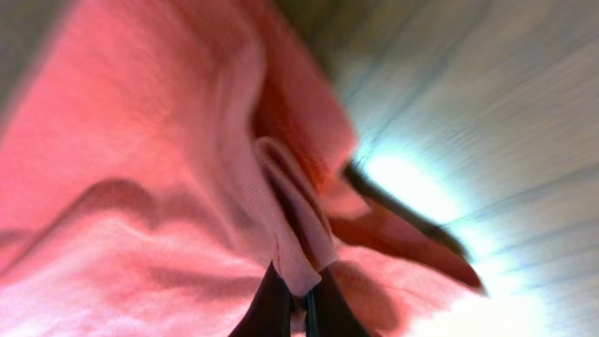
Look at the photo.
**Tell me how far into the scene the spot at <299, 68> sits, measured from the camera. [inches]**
3.8 inches

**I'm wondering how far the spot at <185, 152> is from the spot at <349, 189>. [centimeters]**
6.2 centimeters

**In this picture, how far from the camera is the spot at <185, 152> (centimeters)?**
11.1 centimeters

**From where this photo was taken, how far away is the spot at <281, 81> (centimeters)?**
9.6 centimeters

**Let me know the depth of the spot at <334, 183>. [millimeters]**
112 millimeters

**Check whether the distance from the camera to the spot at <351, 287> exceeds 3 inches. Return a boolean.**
true

